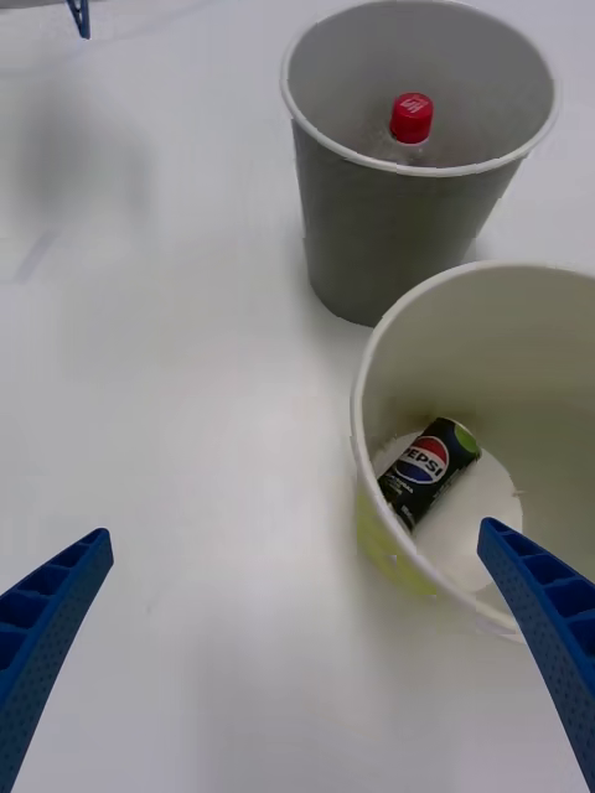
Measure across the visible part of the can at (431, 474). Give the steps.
True span ~ 4.9 cm
Edge pixels: (404, 449), (446, 488)
Span in the image = sqrt((446 - 404)**2 + (488 - 449)**2) = 57 px
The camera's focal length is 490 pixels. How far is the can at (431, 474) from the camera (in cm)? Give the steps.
Depth = focal length * true span / span in the image = 490 * 4.9 / 57 = 42.1 cm
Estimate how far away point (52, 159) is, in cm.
61.5
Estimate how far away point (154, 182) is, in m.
0.607
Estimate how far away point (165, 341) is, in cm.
51.6
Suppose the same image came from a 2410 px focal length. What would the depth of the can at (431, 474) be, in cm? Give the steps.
Depth = focal length * true span / span in the image = 2410 * 4.9 / 57 = 207.2 cm
